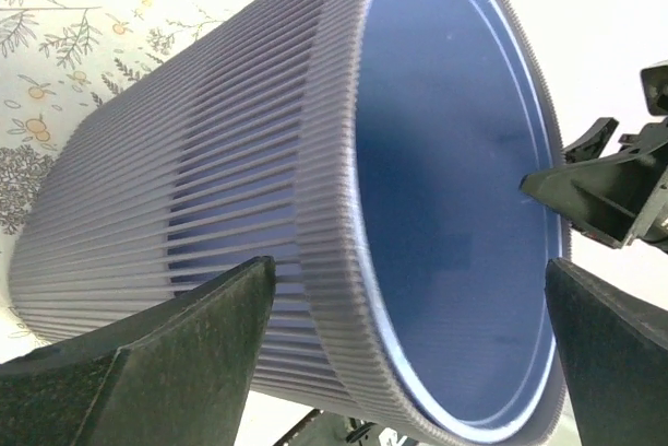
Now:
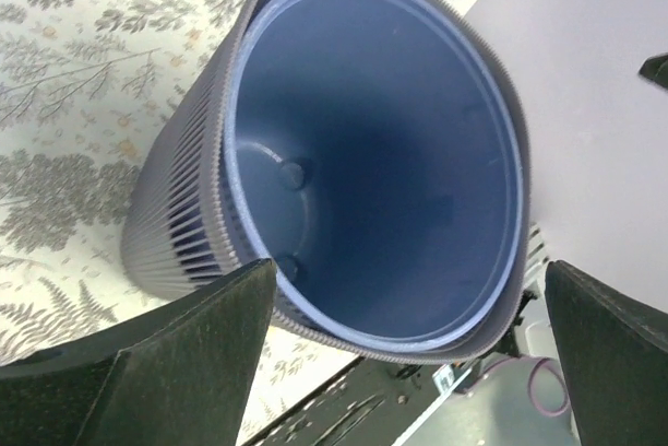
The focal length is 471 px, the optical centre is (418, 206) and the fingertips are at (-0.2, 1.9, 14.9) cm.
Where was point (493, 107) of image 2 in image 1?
[536, 139]
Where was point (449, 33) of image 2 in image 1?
[508, 48]
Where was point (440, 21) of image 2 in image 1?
[505, 31]
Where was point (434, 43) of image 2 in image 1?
[488, 57]
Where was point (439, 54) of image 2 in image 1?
[487, 70]
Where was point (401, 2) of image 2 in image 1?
out of view
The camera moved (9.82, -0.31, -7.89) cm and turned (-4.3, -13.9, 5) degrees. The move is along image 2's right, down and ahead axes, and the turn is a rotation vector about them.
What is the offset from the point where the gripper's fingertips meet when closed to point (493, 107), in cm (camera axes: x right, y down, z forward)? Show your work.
Same point in image 1: (536, 139)
Lens distortion: small
Without the rotation = (536, 139) rotated by (4.3, 13.9, -5) degrees = (662, 77)
Disparity in x = 662 - 493 = 169 px
Pixels from centre = 662 - 418 = 244 px
Depth = (focal length * move right - pixels from centre * move ahead) / disparity = (471 * 9.82 - 244 * (-7.89)) / 169 = (4625.22 - (-1925.16)) / 169 = 6550.38 / 169 = 38.8 cm
Right of the camera = (x - centre x) * depth / focal length = (493 - 418) * 38.8 / 471 = 6.2 cm
Down from the camera = (y - centre y) * depth / focal length = (107 - 206) * 38.8 / 471 = -8.2 cm
Offset = (right, down, depth) - fingertips = (6.2, -8.2, 38.8) - (-0.2, 1.9, 14.9) = (6.4, -10.1, 23.9) cm
Is that point where the fingertips would close? no
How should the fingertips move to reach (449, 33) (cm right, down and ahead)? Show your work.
Same point in image 1: (508, 48)
Lens distortion: small
Without the rotation = (508, 48) rotated by (4.3, 13.9, -5) degrees = (622, -20)
Disparity in x = 622 - 449 = 173 px
Pixels from centre = 622 - 418 = 204 px
Depth = (focal length * move right - pixels from centre * move ahead) / disparity = (471 * 9.82 - 204 * (-7.89)) / 173 = (4625.22 - (-1609.56)) / 173 = 6234.78 / 173 = 36.0 cm
Right of the camera = (x - centre x) * depth / focal length = (449 - 418) * 36.0 / 471 = 2.4 cm
Down from the camera = (y - centre y) * depth / focal length = (33 - 206) * 36.0 / 471 = -13.2 cm
Offset = (right, down, depth) - fingertips = (2.4, -13.2, 36.0) - (-0.2, 1.9, 14.9) = (2.6, -15.1, 21.1) cm
Is that point where the fingertips would close? no
